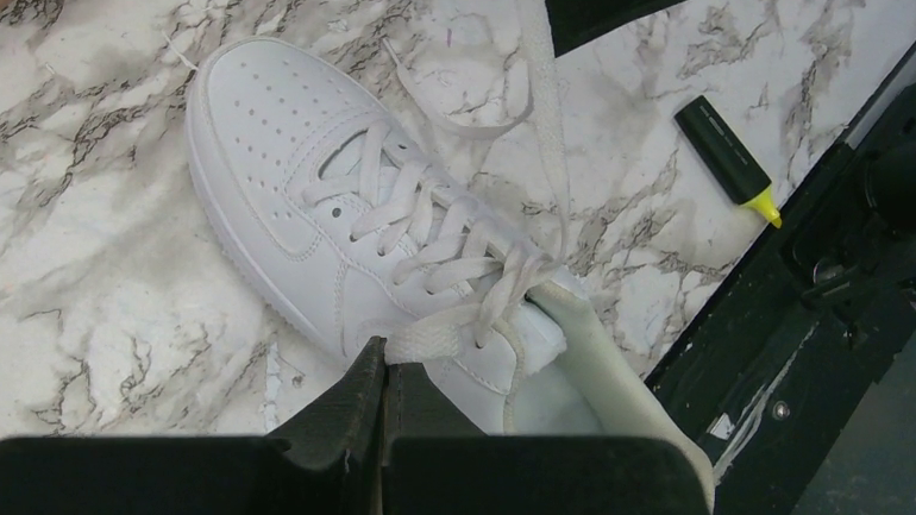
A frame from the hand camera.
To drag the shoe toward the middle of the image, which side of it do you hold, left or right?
right

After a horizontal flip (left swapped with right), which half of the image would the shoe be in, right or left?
right

